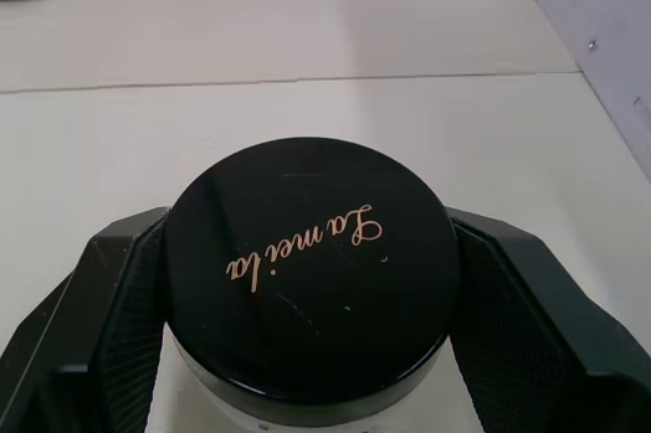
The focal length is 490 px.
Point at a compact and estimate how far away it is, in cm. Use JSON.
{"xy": [311, 252], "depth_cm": 7.5}
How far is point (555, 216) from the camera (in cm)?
13.8
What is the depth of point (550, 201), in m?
0.14
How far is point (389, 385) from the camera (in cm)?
6.4
